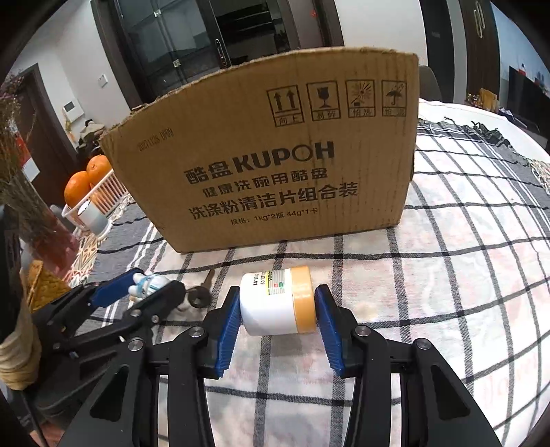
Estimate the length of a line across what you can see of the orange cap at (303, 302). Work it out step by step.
True span ≈ 3.7 cm
Opposite edges: (299, 266), (307, 332)
Span in pixels = √((307 − 299)² + (332 − 266)²) = 66 px
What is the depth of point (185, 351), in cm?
6.4
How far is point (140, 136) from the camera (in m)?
0.11
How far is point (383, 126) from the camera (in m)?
0.10
